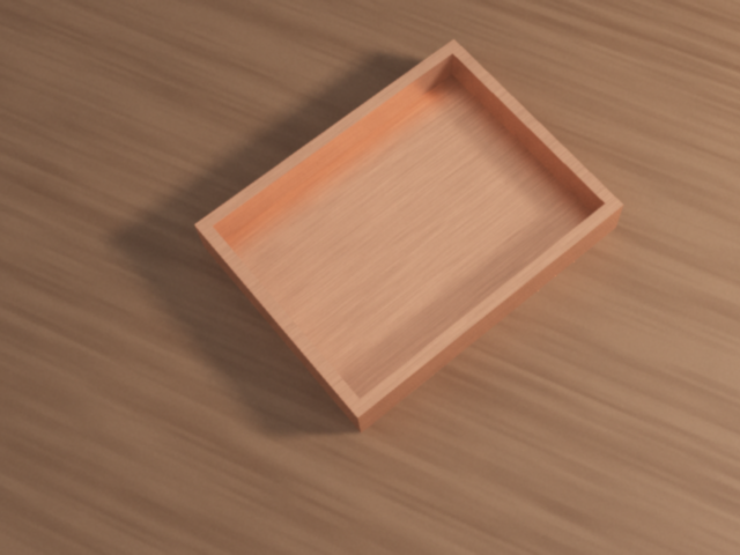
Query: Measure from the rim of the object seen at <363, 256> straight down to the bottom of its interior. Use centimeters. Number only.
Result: 1.8
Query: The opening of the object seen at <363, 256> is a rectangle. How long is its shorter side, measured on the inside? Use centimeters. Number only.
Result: 10.4
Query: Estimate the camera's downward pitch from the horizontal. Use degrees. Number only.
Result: 67
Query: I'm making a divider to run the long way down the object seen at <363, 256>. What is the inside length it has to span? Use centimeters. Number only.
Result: 14.0
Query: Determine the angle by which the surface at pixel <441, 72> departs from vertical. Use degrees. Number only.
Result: 0
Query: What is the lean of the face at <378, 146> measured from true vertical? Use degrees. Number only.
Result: 90
